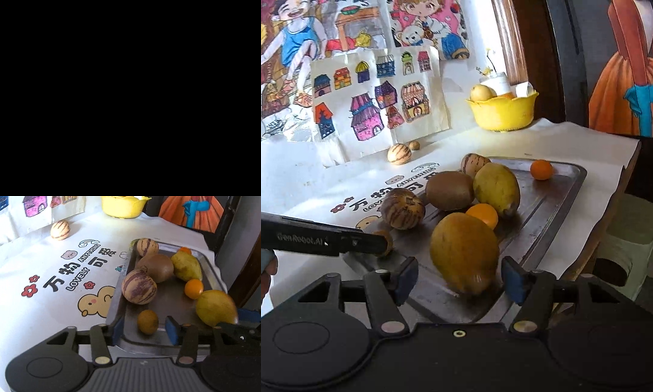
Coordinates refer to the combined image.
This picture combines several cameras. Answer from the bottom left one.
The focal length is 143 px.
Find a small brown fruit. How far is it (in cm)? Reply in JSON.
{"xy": [147, 321], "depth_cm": 16.2}
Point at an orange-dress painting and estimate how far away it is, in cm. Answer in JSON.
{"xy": [196, 199], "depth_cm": 83.6}
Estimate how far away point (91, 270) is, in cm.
24.2
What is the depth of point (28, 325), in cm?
13.3
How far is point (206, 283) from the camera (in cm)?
28.0
